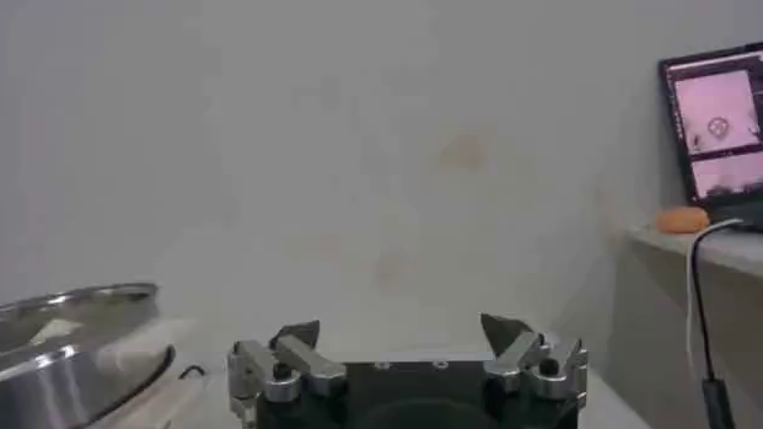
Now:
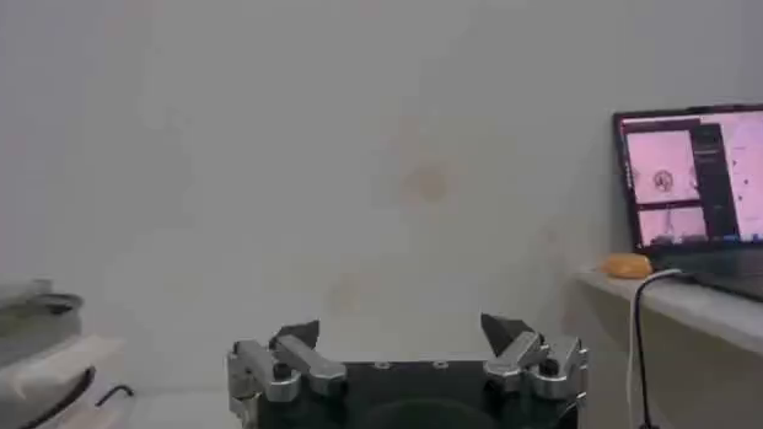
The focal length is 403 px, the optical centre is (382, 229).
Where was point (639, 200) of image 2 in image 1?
[692, 151]
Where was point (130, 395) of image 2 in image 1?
[202, 374]
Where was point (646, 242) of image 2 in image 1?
[702, 194]
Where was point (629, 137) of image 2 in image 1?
[678, 84]
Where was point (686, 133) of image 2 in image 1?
[743, 73]
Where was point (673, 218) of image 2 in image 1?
[732, 166]
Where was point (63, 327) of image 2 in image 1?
[142, 312]
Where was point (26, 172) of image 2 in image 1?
[91, 177]
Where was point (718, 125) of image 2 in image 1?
out of view
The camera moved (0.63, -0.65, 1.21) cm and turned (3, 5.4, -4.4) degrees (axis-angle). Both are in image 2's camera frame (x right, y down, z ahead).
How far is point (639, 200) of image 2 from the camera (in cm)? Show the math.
Match in image 1: (692, 151)
Lens distortion: small
Without the rotation = (692, 151) rotated by (-3, -5.4, 4.4) degrees = (637, 198)
Disparity in x = 637 - 639 = -2 px, too small to triangulate
Depth ~ 66.0 cm
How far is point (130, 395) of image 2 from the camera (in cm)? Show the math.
Match in image 1: (202, 374)
Lens distortion: small
Without the rotation = (202, 374) rotated by (-3, -5.4, 4.4) degrees = (138, 389)
Disparity in x = 138 - 130 = 8 px, too small to triangulate
Depth ~ 65.1 cm
